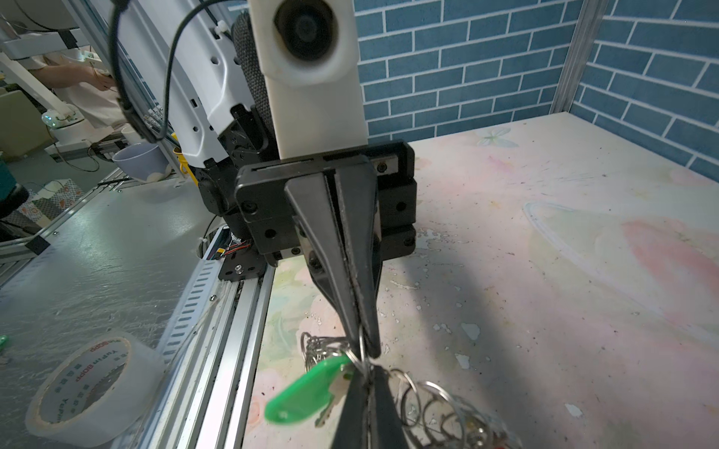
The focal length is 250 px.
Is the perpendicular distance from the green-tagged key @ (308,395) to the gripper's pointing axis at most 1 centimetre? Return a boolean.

false

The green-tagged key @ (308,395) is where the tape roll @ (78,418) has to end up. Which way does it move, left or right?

right

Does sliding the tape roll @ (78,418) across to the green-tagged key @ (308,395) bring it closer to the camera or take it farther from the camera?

closer

